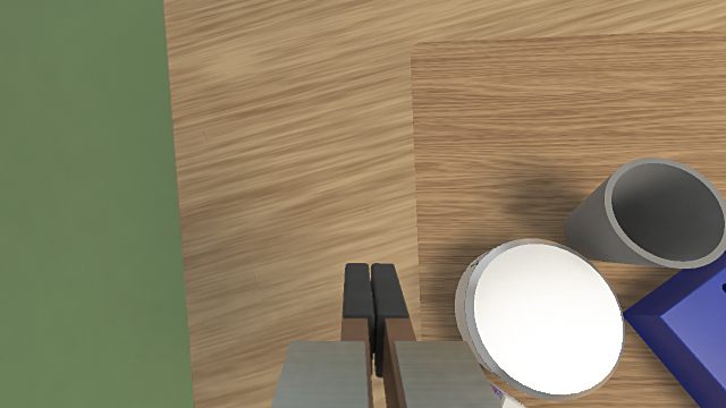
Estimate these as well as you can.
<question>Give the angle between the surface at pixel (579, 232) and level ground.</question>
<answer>79 deg</answer>
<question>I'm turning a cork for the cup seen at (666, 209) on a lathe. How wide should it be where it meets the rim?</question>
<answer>2.1 inches</answer>
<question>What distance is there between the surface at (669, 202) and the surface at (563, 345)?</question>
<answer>4.1 inches</answer>
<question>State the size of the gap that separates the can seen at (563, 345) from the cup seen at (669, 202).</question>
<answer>0.4 inches</answer>
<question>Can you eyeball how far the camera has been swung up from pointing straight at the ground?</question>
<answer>18 deg</answer>
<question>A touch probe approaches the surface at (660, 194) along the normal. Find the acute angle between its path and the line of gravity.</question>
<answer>80 deg</answer>
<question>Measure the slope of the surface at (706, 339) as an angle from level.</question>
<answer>0 deg</answer>
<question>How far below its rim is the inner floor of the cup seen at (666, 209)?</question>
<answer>2.2 inches</answer>
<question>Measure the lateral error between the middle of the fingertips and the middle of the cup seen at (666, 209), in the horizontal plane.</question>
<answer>6.1 inches</answer>
